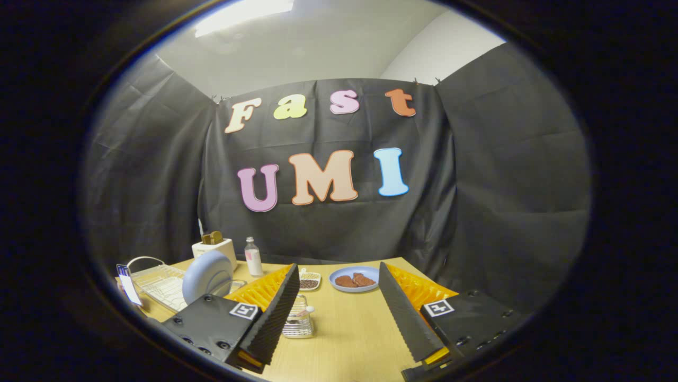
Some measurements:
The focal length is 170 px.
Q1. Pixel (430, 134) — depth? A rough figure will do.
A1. 91 cm.

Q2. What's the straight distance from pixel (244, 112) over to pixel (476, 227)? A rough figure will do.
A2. 172 cm.

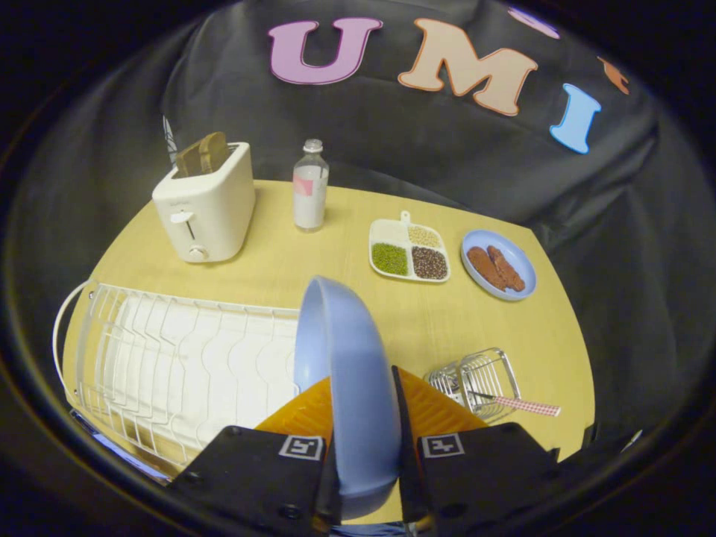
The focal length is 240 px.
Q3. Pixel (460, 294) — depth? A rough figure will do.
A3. 42 cm.

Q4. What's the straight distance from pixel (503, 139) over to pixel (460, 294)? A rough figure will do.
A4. 54 cm.

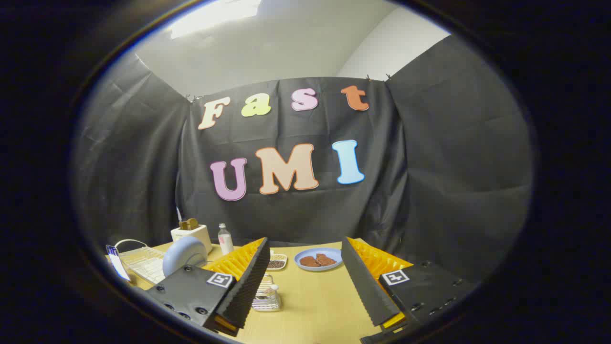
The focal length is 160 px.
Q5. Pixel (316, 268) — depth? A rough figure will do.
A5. 46 cm.

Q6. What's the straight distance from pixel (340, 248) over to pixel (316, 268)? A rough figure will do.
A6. 25 cm.

